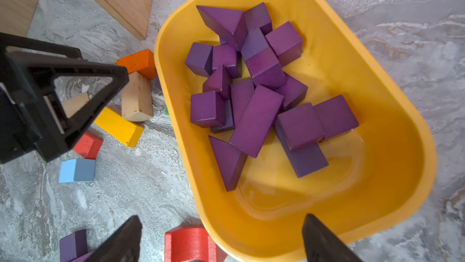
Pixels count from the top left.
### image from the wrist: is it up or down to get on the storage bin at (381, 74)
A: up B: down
A

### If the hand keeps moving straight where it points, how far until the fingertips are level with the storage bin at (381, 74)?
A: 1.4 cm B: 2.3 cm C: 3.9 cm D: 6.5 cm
D

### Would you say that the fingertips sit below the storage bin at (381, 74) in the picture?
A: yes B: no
A

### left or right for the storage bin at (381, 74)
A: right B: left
A

